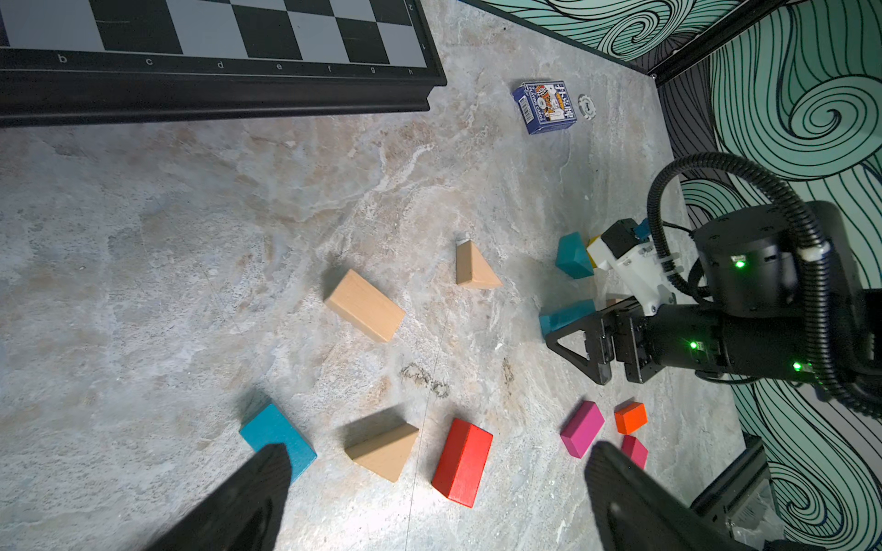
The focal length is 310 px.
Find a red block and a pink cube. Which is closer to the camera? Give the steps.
Red block: pixel (457, 473), depth ≈ 26.4 cm
Pink cube: pixel (583, 427), depth ≈ 36.1 cm
Depths: 26.4 < 36.1
Closer to the camera: red block
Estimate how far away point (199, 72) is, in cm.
21.1
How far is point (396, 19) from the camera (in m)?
0.29
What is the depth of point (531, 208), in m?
0.40
